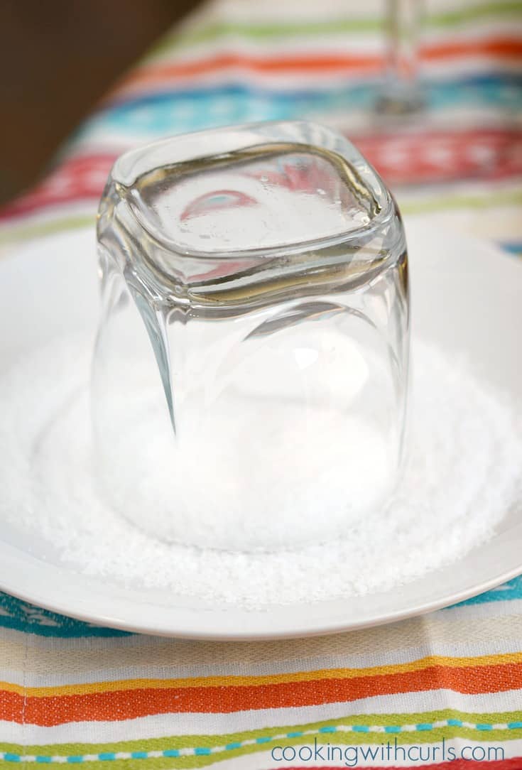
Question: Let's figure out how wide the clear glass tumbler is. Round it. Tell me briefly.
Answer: 0.08m or so.

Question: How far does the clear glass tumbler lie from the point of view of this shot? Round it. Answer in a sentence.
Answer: Its depth is about 0.37m.

